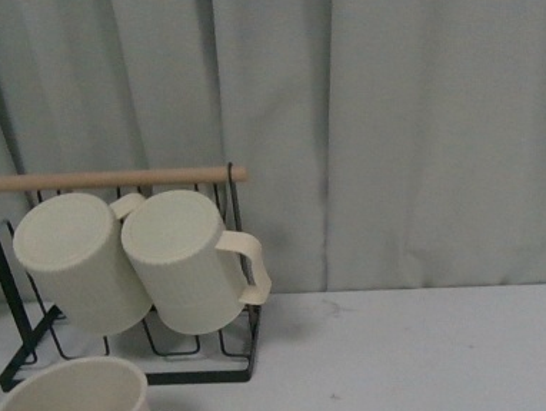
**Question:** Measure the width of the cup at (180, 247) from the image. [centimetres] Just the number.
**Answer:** 8.4

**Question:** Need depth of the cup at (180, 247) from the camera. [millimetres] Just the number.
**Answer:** 410

